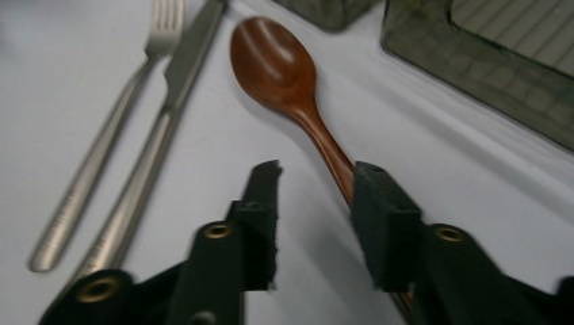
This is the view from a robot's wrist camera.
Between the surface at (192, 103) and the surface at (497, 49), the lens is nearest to the surface at (497, 49).
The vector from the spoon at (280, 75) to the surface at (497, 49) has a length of 10 cm.
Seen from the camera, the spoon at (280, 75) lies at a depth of 15 cm.
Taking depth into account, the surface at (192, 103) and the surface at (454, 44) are 14 cm apart.
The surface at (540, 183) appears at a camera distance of 12 cm.
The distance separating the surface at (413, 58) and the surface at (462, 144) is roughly 5 cm.
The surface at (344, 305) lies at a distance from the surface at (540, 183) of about 10 cm.
